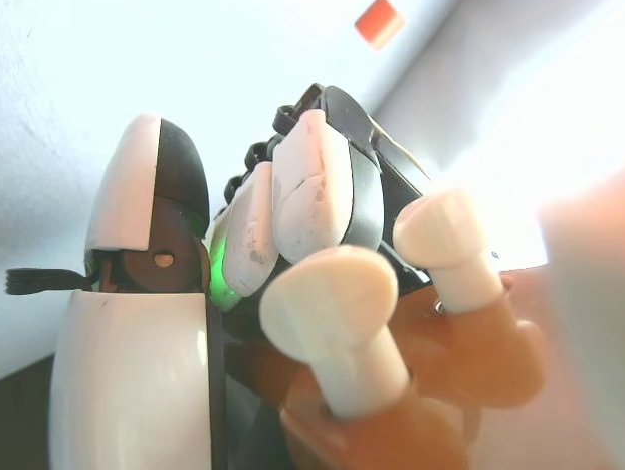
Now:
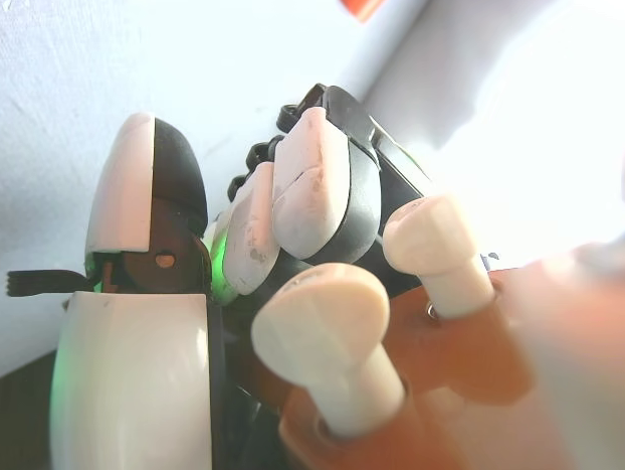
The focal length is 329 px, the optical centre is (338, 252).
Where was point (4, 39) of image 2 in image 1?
[19, 66]
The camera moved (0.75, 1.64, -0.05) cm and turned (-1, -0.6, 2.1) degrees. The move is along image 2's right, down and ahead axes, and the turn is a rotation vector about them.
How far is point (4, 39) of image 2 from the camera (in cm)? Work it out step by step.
In image 1: (19, 66)
Lens distortion: too large to triangulate
Depth ≈ 14.8 cm
